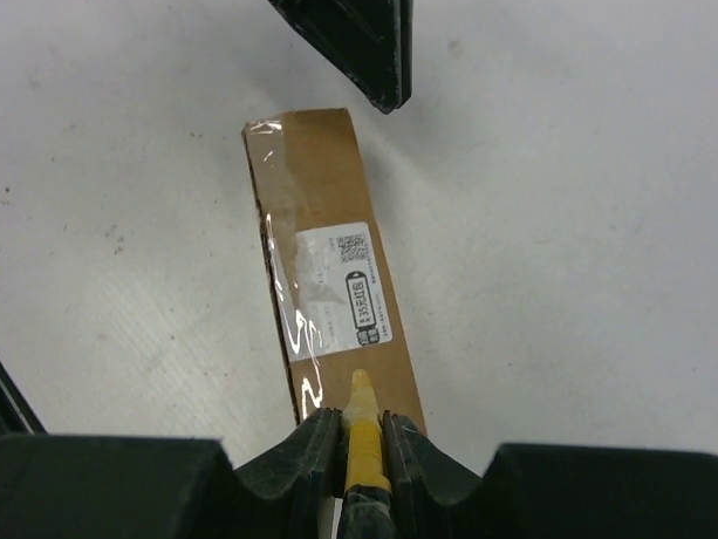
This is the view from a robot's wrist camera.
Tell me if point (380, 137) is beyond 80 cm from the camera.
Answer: no
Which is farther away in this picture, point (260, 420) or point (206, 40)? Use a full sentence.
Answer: Between point (260, 420) and point (206, 40), the one lying at greater depth is point (206, 40).
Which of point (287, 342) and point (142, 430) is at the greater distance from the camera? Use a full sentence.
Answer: Between point (287, 342) and point (142, 430), the more distant from the lens is point (142, 430).
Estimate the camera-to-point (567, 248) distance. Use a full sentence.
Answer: The camera sees point (567, 248) at a depth of 36.1 cm.
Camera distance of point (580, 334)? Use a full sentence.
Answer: The camera sees point (580, 334) at a depth of 34.7 cm.
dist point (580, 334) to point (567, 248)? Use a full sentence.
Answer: Measured point to point, point (580, 334) and point (567, 248) are 6.7 cm apart.
